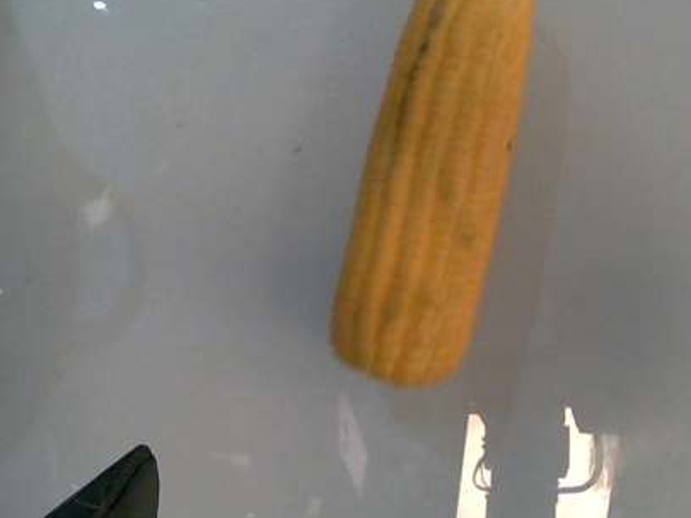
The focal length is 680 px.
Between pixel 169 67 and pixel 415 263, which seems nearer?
pixel 415 263

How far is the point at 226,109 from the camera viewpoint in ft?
0.944

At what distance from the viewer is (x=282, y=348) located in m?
0.278

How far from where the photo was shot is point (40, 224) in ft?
0.998

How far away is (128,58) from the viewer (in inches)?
11.70

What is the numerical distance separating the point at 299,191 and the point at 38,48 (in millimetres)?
133

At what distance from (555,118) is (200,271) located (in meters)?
0.154

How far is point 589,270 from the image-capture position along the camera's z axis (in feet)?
0.840

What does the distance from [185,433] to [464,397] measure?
119 millimetres

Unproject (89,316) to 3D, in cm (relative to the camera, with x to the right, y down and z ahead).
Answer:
(-11.0, 2.5, 29.7)

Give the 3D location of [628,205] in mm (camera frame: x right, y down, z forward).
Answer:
(108, -20, 255)

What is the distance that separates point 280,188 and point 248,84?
44 millimetres

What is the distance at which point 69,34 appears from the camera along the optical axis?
0.304m

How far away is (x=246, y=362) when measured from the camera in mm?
281

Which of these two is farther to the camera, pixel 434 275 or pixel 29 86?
pixel 29 86

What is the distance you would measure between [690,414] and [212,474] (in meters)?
0.193

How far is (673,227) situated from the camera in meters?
0.253

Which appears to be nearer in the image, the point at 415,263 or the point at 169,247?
the point at 415,263

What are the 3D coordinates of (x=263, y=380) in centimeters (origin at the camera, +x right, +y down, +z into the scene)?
(-3.4, 5.1, 27.9)

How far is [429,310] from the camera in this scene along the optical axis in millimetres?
219

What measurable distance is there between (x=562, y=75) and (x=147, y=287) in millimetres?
187
